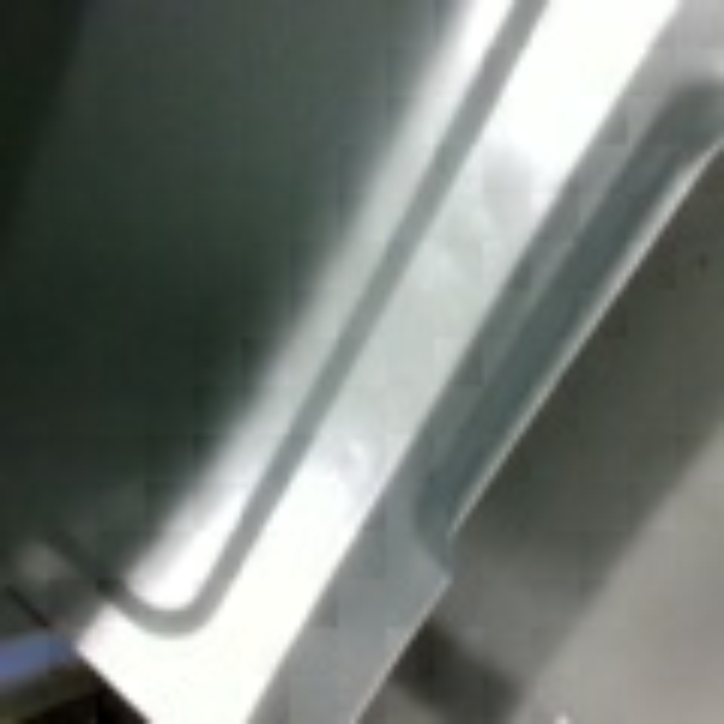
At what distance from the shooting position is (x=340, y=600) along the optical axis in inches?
7.83

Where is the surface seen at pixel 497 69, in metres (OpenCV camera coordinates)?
(0.019, -0.058, 0.167)

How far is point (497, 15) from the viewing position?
0.17 metres

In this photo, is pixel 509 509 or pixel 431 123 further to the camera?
pixel 509 509

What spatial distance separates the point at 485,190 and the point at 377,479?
0.06m

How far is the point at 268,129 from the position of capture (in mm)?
191

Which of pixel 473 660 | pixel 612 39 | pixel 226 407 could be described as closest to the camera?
pixel 612 39

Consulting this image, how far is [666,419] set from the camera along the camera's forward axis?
0.23m

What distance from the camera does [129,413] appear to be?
21.7 centimetres

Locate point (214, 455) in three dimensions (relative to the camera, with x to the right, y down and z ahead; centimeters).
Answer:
(-4.1, 1.5, 20.9)

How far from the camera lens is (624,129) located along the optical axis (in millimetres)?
158

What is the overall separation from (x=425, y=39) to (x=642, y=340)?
100 mm

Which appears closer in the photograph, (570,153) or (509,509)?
(570,153)

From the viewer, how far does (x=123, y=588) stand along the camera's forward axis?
22.5 cm

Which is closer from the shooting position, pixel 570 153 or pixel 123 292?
pixel 570 153

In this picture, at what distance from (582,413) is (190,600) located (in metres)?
0.11

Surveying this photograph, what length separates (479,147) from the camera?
0.561ft

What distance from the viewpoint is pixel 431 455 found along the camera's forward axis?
0.606ft

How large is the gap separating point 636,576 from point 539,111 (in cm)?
13.2

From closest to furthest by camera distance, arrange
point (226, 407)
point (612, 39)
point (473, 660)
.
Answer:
point (612, 39), point (226, 407), point (473, 660)

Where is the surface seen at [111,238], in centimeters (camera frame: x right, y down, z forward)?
(-6.4, -3.5, 21.2)

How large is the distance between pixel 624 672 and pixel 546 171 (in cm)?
14.6
